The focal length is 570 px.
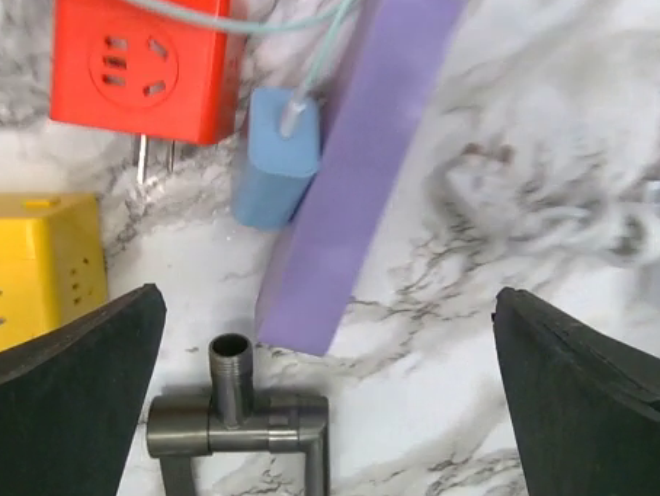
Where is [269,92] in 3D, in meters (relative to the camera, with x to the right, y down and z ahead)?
(-0.024, -0.061, 0.224)

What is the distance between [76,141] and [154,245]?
0.059 meters

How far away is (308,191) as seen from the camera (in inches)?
8.75

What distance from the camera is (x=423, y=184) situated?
27.3 cm

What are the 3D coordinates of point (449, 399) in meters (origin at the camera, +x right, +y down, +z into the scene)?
(0.064, 0.081, 0.304)

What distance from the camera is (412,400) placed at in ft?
0.996

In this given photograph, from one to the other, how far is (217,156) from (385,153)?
0.088 meters

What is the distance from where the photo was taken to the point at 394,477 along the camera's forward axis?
1.036 ft

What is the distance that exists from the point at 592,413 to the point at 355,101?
0.151m

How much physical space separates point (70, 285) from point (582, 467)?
8.21 inches

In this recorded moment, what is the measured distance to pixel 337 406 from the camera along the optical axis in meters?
0.303

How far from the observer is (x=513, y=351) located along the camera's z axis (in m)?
0.131

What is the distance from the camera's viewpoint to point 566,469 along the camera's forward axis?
0.099 metres

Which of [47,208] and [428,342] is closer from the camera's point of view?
[47,208]

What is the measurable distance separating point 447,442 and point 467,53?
204mm

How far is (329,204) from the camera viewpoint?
0.224 m

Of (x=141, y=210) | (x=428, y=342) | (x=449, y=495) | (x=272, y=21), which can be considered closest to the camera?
(x=272, y=21)

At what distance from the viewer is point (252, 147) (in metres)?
0.213

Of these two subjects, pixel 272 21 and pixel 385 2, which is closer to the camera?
pixel 385 2

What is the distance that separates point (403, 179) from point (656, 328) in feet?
0.527

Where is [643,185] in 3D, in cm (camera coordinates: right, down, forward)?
(15.7, -3.1, 27.6)

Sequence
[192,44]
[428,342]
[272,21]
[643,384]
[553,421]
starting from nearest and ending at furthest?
[643,384] < [553,421] < [192,44] < [272,21] < [428,342]

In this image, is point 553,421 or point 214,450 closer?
point 553,421
